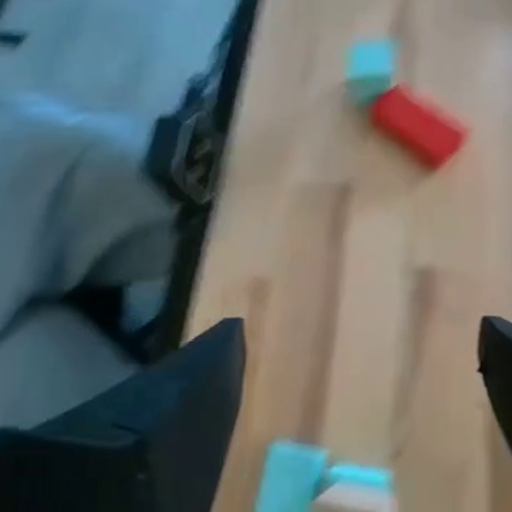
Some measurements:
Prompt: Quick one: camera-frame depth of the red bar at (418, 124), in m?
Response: I'd estimate 0.302 metres.

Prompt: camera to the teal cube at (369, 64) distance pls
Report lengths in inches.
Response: Close to 12.0 inches.

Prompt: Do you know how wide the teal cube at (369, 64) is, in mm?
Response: That'd be about 32 millimetres.

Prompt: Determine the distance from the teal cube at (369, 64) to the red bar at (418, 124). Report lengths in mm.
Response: It's about 52 millimetres.

